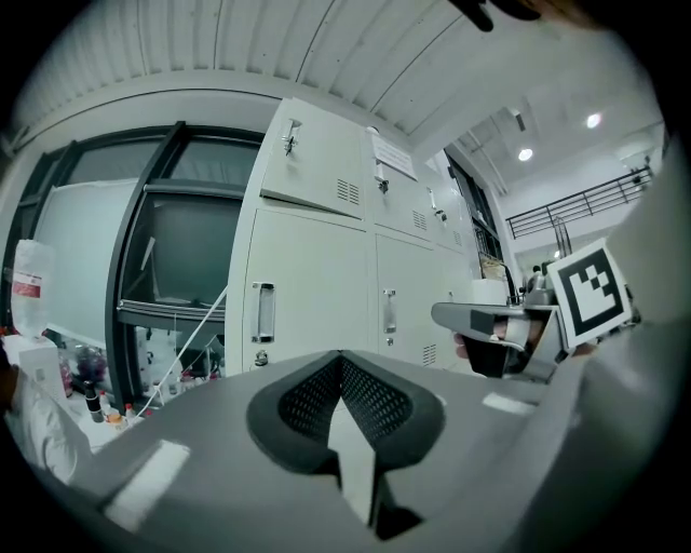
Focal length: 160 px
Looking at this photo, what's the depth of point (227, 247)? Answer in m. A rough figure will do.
0.91m

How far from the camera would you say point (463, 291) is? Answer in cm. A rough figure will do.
60cm

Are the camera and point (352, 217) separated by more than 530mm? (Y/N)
N

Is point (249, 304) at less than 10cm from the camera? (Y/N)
N

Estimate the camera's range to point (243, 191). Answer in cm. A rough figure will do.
92cm

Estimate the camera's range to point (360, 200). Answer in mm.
414mm

